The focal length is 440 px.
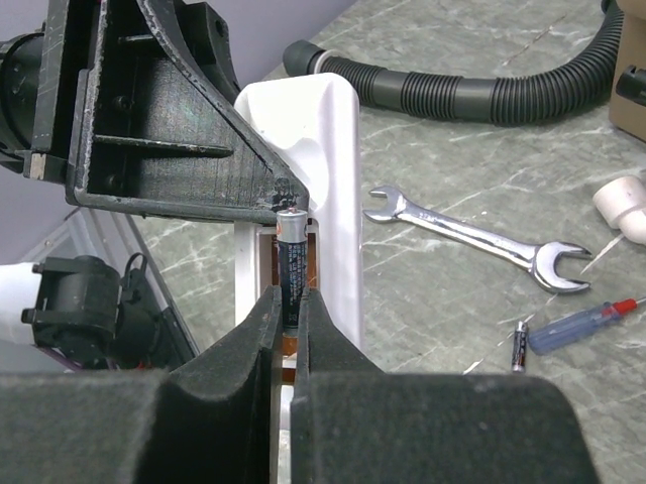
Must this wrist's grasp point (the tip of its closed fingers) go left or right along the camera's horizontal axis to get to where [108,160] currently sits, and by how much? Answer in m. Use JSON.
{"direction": "left", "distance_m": 0.068}

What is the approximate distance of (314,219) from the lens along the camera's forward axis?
0.154m

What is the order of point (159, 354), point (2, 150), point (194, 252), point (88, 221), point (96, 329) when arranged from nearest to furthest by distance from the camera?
point (2, 150), point (96, 329), point (159, 354), point (194, 252), point (88, 221)

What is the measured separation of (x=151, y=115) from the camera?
6.38 inches

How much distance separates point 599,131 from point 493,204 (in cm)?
12.5

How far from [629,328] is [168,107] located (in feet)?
1.225

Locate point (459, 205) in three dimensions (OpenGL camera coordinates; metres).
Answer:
(0.139, 0.038, -0.453)

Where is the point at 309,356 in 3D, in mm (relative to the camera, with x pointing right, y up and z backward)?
(-3, -22, -85)

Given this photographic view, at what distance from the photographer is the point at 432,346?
0.396m

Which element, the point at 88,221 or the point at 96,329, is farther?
the point at 88,221

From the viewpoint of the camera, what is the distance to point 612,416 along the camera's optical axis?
32.7 centimetres

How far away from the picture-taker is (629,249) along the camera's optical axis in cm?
37.6

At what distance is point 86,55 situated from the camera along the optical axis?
0.164m

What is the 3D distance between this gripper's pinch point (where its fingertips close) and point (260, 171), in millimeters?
44

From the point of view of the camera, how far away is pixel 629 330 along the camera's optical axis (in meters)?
0.349

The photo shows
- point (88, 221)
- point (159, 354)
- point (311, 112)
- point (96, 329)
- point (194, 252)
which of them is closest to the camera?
point (311, 112)

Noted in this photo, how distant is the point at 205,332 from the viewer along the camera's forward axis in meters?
0.490

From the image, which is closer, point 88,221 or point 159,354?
point 159,354

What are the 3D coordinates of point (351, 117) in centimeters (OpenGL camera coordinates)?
(1.0, 4.5, -15.9)

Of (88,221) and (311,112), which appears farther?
(88,221)

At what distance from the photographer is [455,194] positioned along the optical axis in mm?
460

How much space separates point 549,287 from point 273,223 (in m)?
0.313

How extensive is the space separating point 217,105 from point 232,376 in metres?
0.108

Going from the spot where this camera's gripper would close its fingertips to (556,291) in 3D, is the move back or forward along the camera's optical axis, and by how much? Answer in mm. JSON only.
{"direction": "forward", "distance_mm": 229}

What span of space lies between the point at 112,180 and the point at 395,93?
0.413m

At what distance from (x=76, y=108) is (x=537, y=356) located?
366mm

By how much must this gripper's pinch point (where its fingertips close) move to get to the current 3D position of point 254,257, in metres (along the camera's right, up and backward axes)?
(-0.015, 0.012, -0.012)
